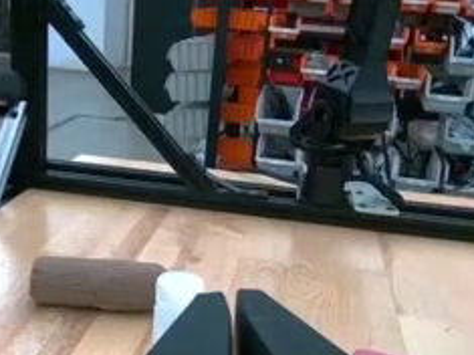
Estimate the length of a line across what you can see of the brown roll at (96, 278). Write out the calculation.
True size: about 3.8 cm
Endpoints: (95, 307), (98, 258)
Size in the image = sqrt((98 - 95)^2 + (307 - 258)^2) = 49 px
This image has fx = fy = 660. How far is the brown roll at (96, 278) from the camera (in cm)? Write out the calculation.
Depth = focal length * true size / size in the image = 660 * 3.8 / 49 = 51.2 cm
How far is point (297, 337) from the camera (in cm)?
8.6
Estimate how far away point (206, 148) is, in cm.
281.2
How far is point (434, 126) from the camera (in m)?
2.231
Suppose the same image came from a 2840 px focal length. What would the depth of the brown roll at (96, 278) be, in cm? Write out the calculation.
Depth = focal length * true size / size in the image = 2840 * 3.8 / 49 = 220.2 cm
